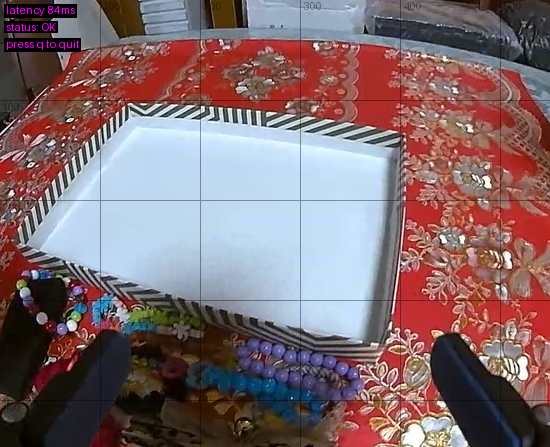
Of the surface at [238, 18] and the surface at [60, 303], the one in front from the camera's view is the surface at [60, 303].
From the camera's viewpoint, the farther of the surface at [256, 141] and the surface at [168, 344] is the surface at [256, 141].
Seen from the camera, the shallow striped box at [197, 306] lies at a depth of 23.8 centimetres.
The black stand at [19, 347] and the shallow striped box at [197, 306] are 15.5 centimetres apart.
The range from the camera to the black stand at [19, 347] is 22.8 centimetres.
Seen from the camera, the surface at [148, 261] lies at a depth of 30.4 centimetres.
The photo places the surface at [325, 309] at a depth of 26.7 centimetres.
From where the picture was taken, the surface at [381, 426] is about 20.9 centimetres away.
